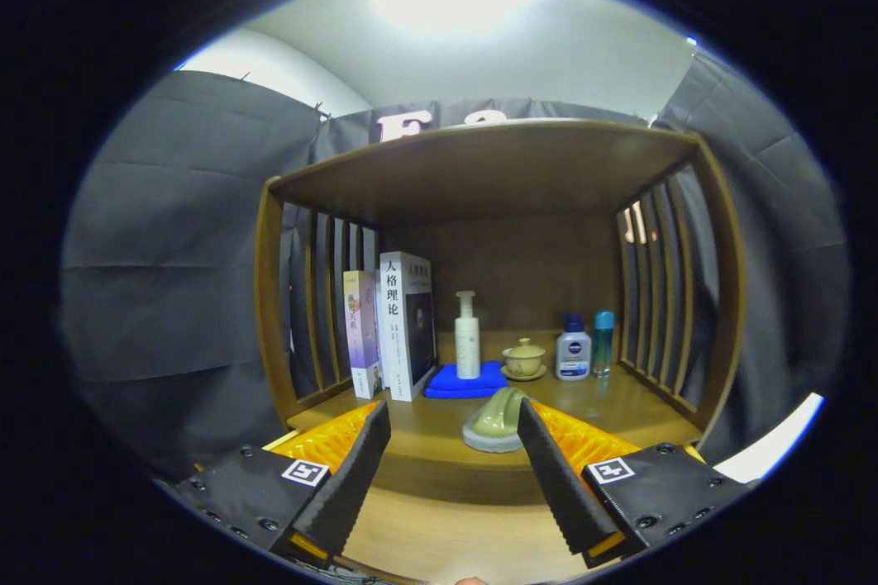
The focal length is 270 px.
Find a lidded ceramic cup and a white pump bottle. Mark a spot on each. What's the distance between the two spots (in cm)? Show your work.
Lidded ceramic cup: at (523, 360), depth ≈ 46.2 cm
White pump bottle: at (467, 338), depth ≈ 48.1 cm
Gap across the image ≈ 11.0 cm
Depth gap = 48.1 − 46.2 = 1.9 cm
Distance = √(gap across the image² + depth gap²) = √(11.0² + 1.9²) = 11.2 cm
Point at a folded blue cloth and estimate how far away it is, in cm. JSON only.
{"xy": [463, 387], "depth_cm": 42.1}
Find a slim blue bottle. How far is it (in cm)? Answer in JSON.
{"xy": [602, 344], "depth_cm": 43.9}
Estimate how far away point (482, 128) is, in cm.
22.3
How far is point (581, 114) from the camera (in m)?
1.104
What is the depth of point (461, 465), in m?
0.234
